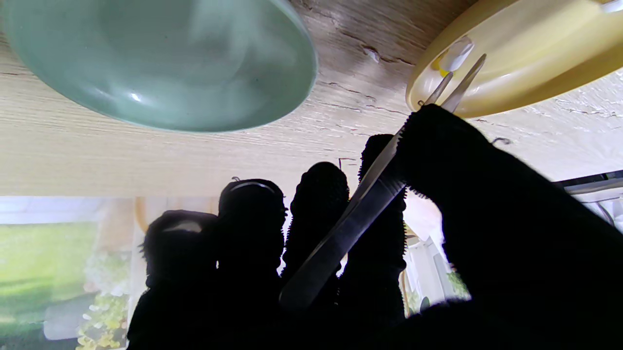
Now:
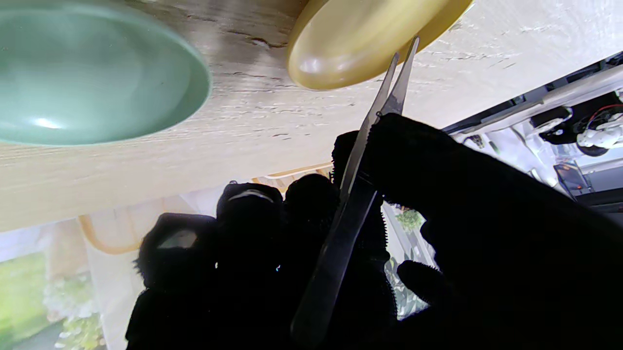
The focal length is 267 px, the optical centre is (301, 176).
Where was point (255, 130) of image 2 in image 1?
[325, 149]
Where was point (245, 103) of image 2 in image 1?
[326, 118]
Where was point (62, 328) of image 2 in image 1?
[93, 301]
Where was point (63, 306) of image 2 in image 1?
[100, 279]
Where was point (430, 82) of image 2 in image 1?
[534, 134]
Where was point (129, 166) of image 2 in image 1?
[194, 160]
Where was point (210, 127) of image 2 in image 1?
[282, 137]
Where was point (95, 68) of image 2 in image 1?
[197, 51]
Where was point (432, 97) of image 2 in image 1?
[527, 151]
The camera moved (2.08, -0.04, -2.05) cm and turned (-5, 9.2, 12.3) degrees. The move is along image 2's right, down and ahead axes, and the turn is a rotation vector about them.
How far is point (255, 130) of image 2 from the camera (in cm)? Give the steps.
Match in image 1: (325, 149)
Lens distortion: small
Without the rotation = (325, 149) rotated by (5, -9.2, -12.3) degrees = (273, 125)
Parallax in x = 273 - 255 = 18 px
Pixels from centre = 273 - 301 = -28 px
Depth = (focal length * move right - pixels from centre * move ahead) / parallax = (267 * 2.08 - (-28) * (-2.05)) / 18 = (555.36 - 57.4) / 18 = 497.96 / 18 = 27.7 cm
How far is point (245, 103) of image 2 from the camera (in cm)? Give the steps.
Match in image 1: (326, 118)
Lens distortion: small
Without the rotation = (326, 118) rotated by (5, -9.2, -12.3) degrees = (268, 94)
Parallax in x = 268 - 245 = 23 px
Pixels from centre = 268 - 301 = -33 px
Depth = (focal length * move right - pixels from centre * move ahead) / parallax = (267 * 2.08 - (-33) * (-2.05)) / 23 = (555.36 - 67.65) / 23 = 487.71 / 23 = 21.2 cm
